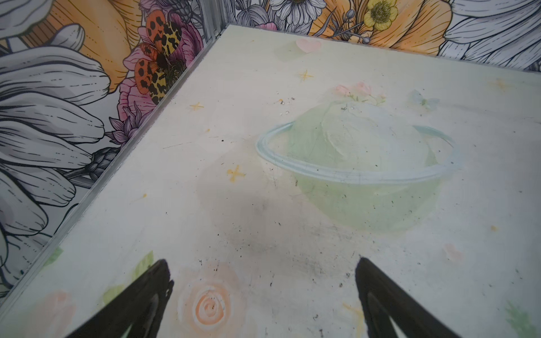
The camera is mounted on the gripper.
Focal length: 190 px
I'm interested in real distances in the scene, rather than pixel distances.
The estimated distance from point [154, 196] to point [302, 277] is 189 millimetres.
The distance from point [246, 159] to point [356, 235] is 155 millimetres.
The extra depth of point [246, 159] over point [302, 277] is 68 millimetres.
